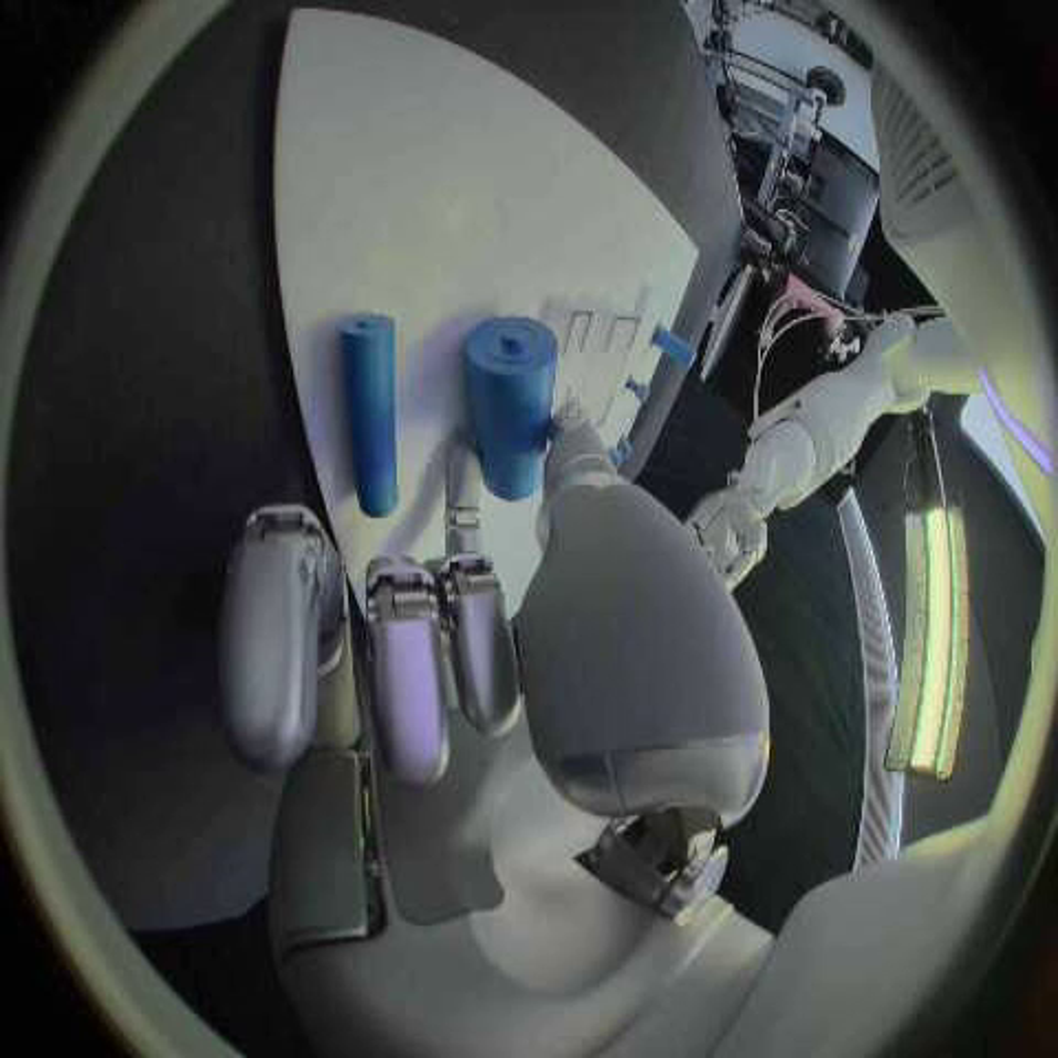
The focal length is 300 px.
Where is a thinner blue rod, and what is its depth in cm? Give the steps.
Position in the image: (369, 408)
Edge pixels: (366, 316), (366, 514)
Apparent size = 514 - 316 = 198 px
Real size ~ 5.0 cm
Distance from the camera = focal length * real size / apparent size = 300 * 5.0 / 198 = 7.6 cm
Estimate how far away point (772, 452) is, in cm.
31.0
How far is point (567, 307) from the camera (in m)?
0.135
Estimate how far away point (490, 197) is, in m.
0.073
